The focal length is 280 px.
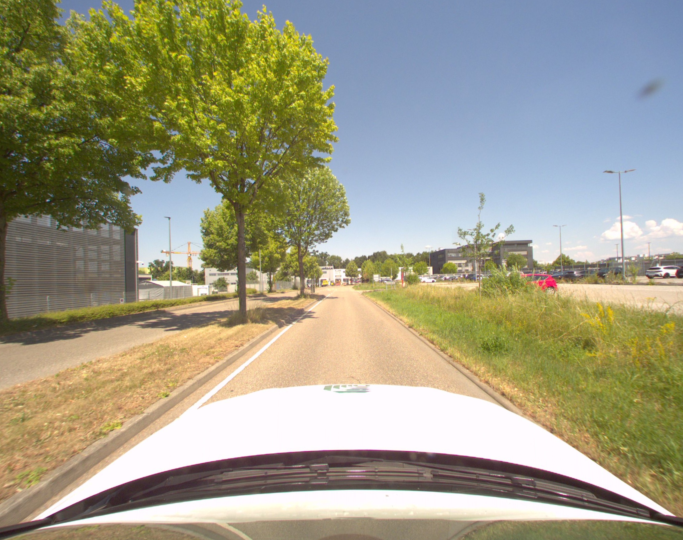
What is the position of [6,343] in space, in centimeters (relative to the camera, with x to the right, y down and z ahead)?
(-846, 183, 718)

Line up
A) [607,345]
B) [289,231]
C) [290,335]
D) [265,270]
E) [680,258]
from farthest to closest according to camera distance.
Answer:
1. [680,258]
2. [265,270]
3. [289,231]
4. [290,335]
5. [607,345]

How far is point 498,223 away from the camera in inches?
474

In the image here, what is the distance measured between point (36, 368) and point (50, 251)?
22.1 metres

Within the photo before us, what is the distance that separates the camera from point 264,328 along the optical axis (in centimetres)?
825

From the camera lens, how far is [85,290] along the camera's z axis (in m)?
23.1

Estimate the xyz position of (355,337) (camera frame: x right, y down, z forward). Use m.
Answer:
(0.36, 1.74, 7.37)

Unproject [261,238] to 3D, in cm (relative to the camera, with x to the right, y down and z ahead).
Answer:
(-728, -283, 2587)

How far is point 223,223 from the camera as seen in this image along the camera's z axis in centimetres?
2362

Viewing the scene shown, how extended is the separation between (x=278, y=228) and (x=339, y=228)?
6.20 metres

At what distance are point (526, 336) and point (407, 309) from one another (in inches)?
233

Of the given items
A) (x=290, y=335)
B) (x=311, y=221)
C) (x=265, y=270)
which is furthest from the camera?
(x=265, y=270)

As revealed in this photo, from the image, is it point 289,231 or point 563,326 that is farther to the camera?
point 289,231

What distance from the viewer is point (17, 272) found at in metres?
18.4

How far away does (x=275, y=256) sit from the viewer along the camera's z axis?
35.0 meters

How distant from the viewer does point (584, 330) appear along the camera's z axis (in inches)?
193

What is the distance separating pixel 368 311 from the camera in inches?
539

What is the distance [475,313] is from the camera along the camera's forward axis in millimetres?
9141

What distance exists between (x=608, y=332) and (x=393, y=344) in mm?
3886

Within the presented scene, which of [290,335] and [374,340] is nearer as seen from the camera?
[374,340]

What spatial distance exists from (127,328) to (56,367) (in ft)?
14.6

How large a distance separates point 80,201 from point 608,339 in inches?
580

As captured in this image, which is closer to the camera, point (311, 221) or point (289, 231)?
point (289, 231)
